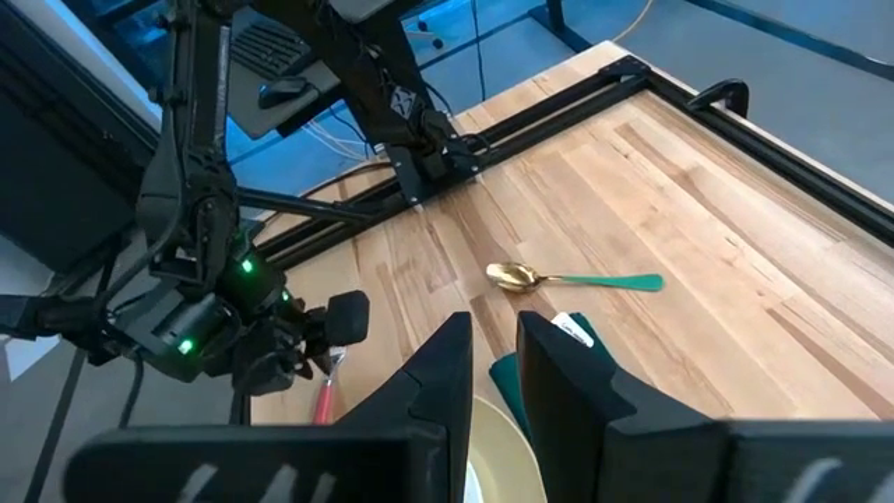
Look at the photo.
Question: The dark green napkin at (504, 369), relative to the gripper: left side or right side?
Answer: right

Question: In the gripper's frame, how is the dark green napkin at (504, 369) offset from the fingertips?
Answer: right 4.1 cm, down 23.4 cm, forward 32.0 cm

